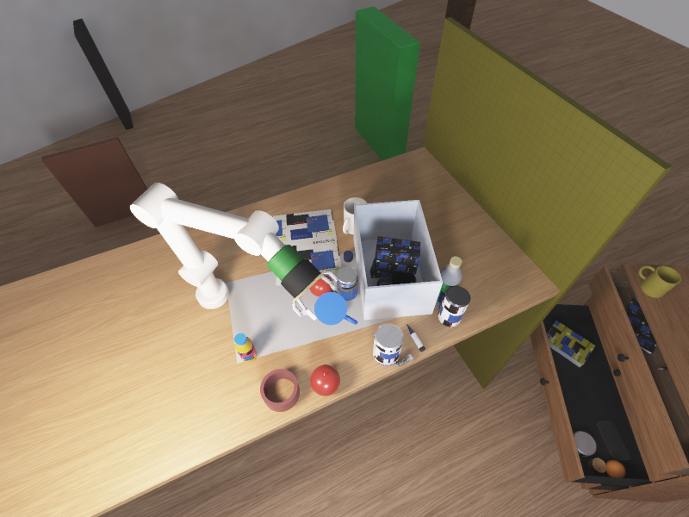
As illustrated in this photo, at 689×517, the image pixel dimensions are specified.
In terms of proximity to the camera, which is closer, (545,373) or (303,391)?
(303,391)

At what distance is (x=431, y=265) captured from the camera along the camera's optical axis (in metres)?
1.075

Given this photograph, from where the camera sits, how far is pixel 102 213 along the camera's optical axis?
8.210 ft

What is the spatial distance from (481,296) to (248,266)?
0.731m

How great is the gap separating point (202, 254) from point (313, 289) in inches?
12.66

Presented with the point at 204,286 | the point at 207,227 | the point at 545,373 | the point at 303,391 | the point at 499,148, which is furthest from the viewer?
the point at 545,373

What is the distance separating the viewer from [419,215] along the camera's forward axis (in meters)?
1.168

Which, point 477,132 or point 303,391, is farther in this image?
point 477,132

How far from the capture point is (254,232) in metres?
0.862

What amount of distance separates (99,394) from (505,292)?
45.94 inches

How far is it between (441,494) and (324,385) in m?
1.061

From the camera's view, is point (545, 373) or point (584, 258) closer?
point (584, 258)

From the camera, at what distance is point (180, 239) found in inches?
37.32

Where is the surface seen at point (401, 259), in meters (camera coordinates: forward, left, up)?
(1.080, -0.159, -0.004)

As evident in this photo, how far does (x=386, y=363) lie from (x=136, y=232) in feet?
7.023

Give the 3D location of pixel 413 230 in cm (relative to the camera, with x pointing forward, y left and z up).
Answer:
(126.5, -22.6, 9.1)

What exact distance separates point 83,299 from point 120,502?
23.82 inches

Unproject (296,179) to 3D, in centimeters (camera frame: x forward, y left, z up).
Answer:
(280.1, 34.4, 56.8)

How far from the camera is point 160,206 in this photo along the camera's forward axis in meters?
0.862

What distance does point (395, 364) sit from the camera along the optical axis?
1.040 m

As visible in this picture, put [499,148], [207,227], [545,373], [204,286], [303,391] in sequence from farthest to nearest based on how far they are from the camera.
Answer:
1. [545,373]
2. [499,148]
3. [204,286]
4. [303,391]
5. [207,227]

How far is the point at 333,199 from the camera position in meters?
1.427

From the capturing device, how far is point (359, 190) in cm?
145.1
